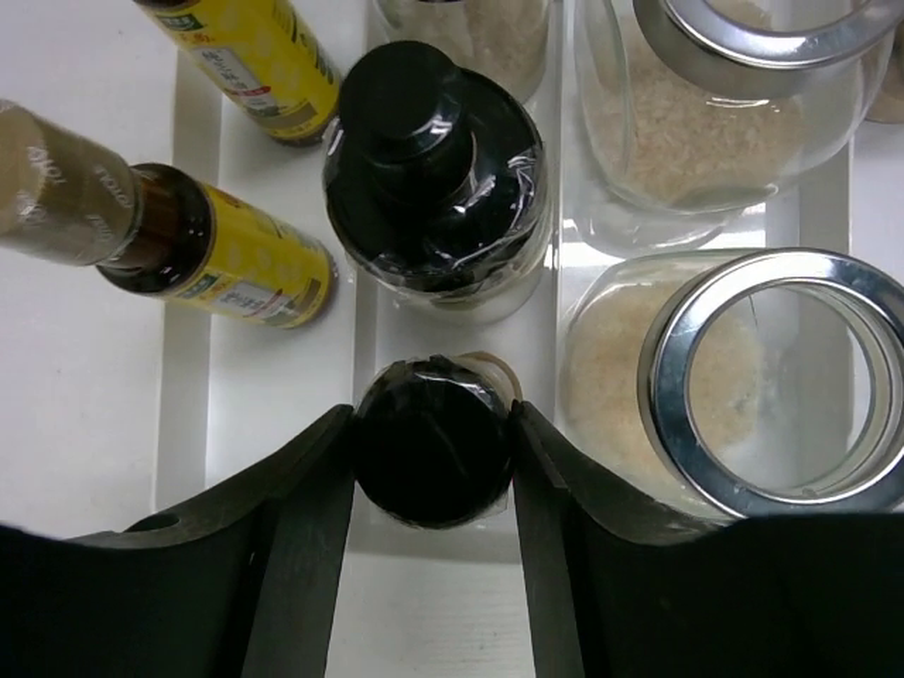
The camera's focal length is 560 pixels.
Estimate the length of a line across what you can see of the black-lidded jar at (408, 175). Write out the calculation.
Actual size ~ 5.7 cm
Edge pixels: (328, 158), (548, 206)
Size in pixels = sqrt((548 - 328)**2 + (206 - 158)**2) = 225 px
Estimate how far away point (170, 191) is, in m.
0.14
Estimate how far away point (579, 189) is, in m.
0.24
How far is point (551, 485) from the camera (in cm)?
9.0
